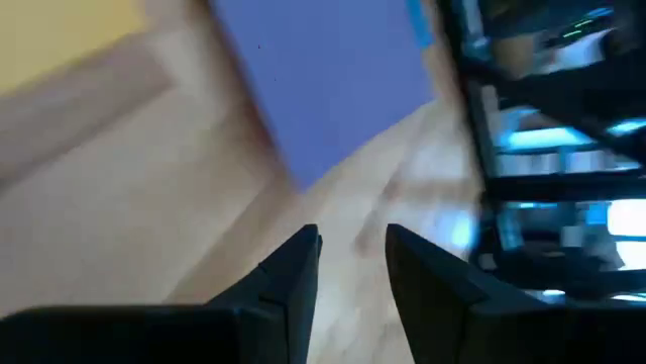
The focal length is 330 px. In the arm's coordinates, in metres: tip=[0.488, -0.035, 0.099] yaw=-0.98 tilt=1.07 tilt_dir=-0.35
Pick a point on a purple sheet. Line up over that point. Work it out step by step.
Purple sheet: pixel (328, 52)
Spot straight below the gripper: (201, 245)
Error right in the picture ≈ 0.065 m
Error up in the picture ≈ 0.125 m
Picture right, in the arm's axes = (cos(yaw), sin(yaw)) = (cos(-0.98), sin(-0.98)) = (0.557, -0.830)
Picture up, in the arm's axes = (-sin(yaw), cos(yaw)) = (0.830, 0.557)
Move = error right × picture right + error up × picture up = 0.065 × (0.557, -0.830) + 0.125 × (0.830, 0.557) = (0.140, 0.016) m
New position = tip + move = (0.488, -0.035) + (0.140, 0.016) = (0.628, -0.019) m
Distance to move = √(0.140² + 0.016²) = 0.141 m
Already lined up (within 0.02 m)? 0.141 ≥ 0.02, so no
